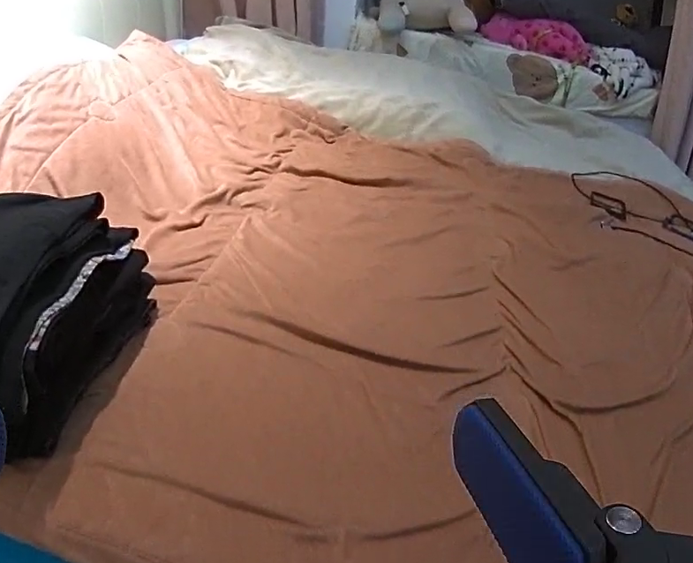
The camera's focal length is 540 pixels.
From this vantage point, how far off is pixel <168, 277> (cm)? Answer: 64 centimeters
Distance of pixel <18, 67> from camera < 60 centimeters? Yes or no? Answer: No
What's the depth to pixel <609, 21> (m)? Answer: 1.76 meters
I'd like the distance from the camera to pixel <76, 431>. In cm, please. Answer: 40 centimeters
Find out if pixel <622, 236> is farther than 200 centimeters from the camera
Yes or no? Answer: No
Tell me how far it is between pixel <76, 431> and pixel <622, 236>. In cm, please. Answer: 93 centimeters
